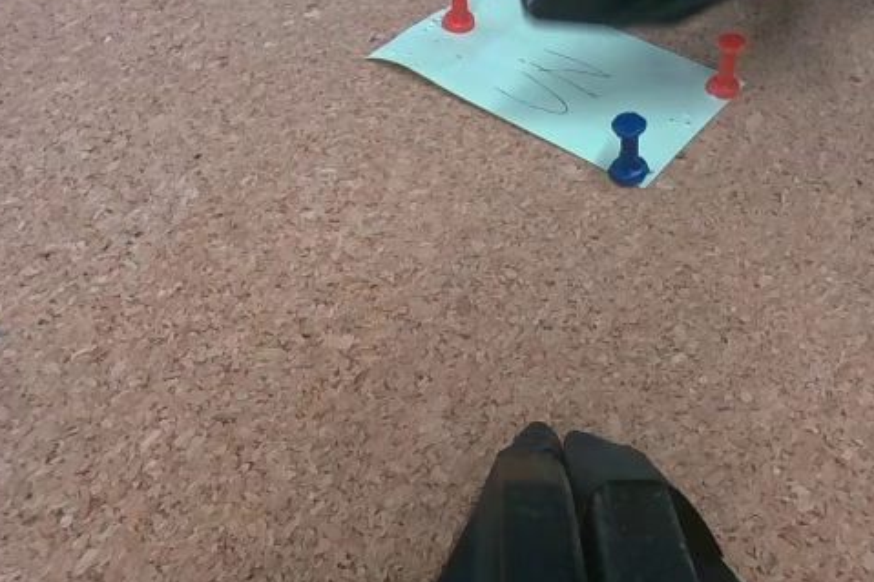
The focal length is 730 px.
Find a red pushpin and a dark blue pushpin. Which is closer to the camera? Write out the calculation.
Red pushpin: at (725, 86), depth ≈ 17.0 cm
Dark blue pushpin: at (628, 172), depth ≈ 14.8 cm
Comparison: 14.8 < 17.0
Answer: dark blue pushpin
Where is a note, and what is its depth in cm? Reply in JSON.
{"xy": [559, 81], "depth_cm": 16.9}
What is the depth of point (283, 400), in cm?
11.4
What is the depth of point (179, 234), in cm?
13.4
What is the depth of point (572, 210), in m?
0.144
